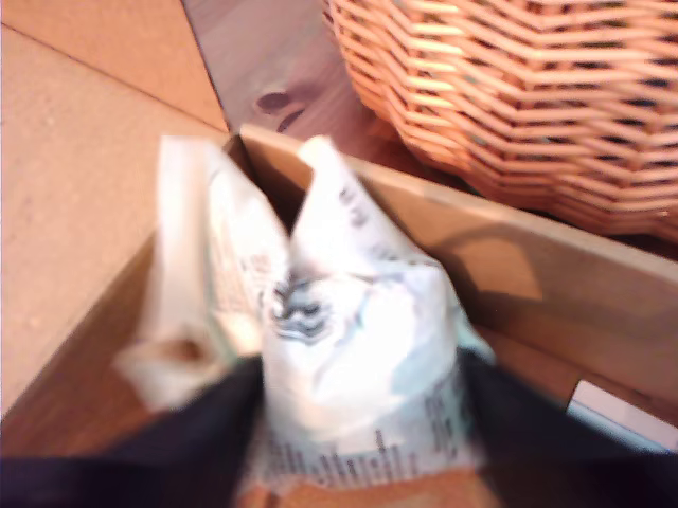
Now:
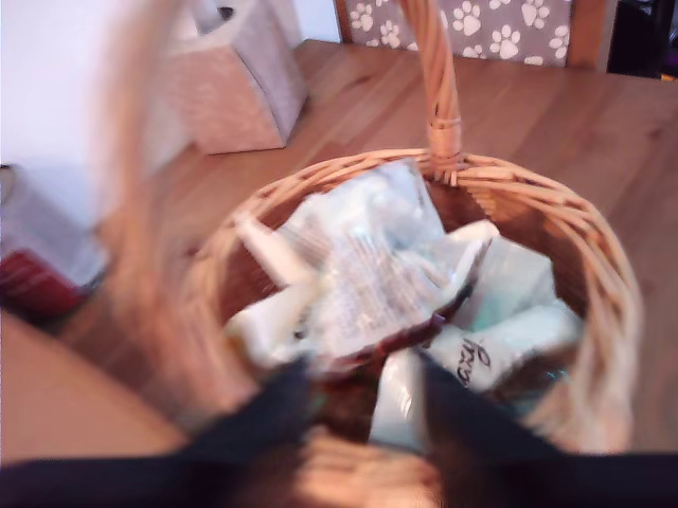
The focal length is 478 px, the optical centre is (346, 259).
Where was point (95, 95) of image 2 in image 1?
out of view
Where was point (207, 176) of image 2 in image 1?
out of view
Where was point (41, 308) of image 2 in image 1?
out of view
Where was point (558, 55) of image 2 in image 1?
out of view
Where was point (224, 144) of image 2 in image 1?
out of view
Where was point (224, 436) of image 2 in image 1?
on the gripper
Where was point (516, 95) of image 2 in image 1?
out of view
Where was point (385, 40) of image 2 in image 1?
out of view
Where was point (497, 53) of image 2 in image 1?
out of view
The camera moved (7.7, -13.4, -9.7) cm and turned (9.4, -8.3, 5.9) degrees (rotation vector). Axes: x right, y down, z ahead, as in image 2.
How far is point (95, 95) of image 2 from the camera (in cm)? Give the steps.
Same point in image 1: out of view, so can't triangulate
Depth by eye ~ 49.4 cm
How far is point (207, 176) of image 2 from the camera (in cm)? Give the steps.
Same point in image 1: out of view, so can't triangulate
Depth by eye ~ 53.1 cm
